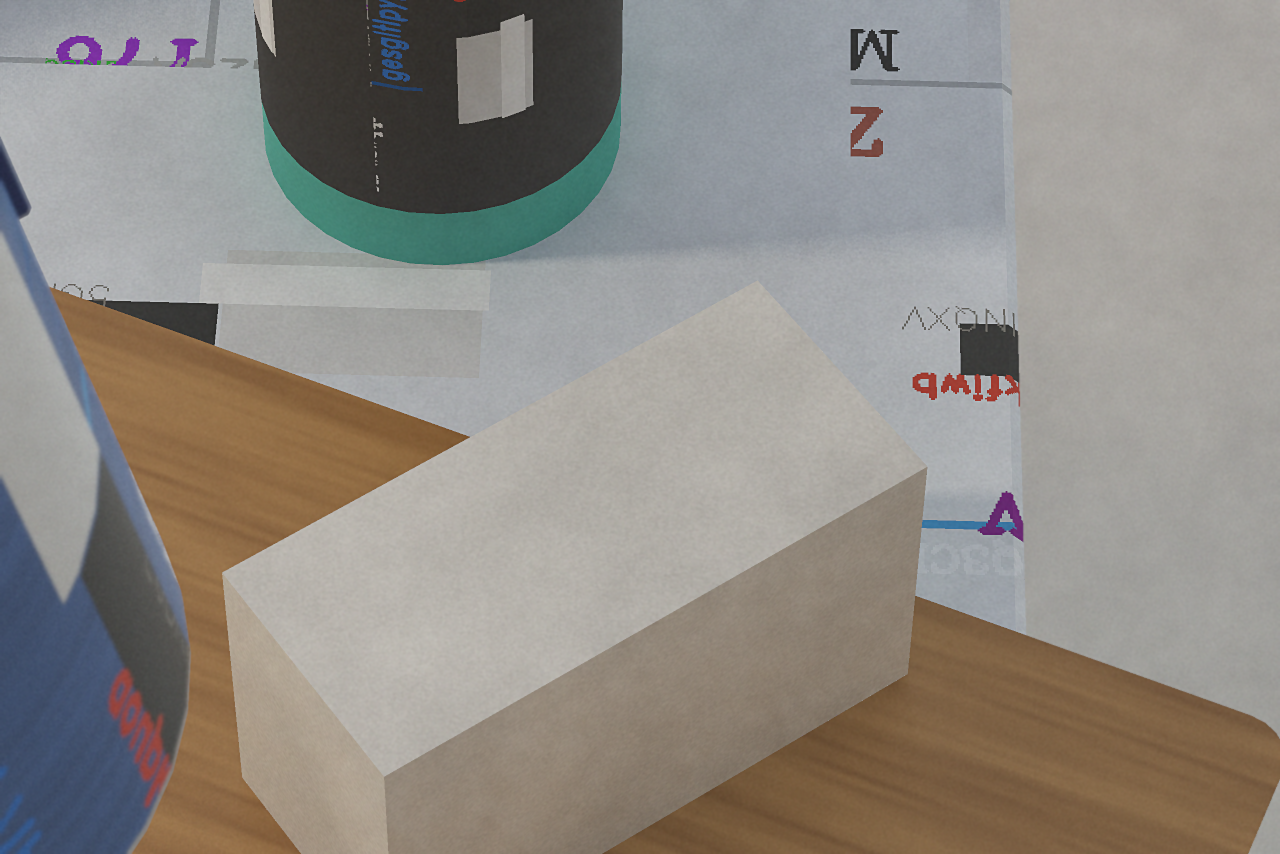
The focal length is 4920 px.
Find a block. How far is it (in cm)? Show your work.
Location: (584, 604)
Edges: (258, 796), (905, 443)
Size in pixels = sqrt((905 - 258)**2 + (796 - 443)**2) = 737 px
Actual size ~ 12.6 cm
Distance from the camera = focal length * actual size / size in pixels = 4920 * 12.6 / 737 = 84.1 cm
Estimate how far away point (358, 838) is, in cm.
80.1
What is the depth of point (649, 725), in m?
0.814
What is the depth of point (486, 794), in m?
0.797
